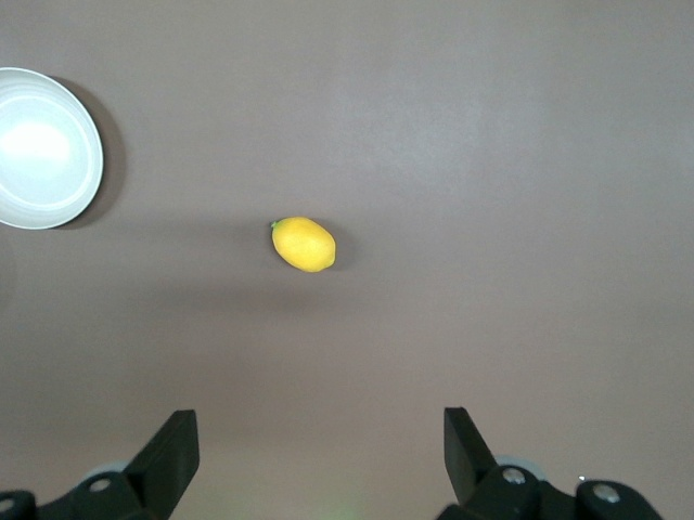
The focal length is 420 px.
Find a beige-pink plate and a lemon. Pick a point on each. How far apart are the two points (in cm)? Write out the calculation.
Beige-pink plate: pixel (45, 147), depth ≈ 54.9 cm
Lemon: pixel (303, 245), depth ≈ 52.4 cm
Offset in the image plane ≈ 36.8 cm
Depth offset = 54.9 - 52.4 = 2.5 cm
Total distance = √(offset in the image plane² + depth offset²) = √(36.8² + 2.5²) = 36.9 cm
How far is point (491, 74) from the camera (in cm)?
53.5
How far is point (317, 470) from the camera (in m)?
0.657
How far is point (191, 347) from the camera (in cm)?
61.4
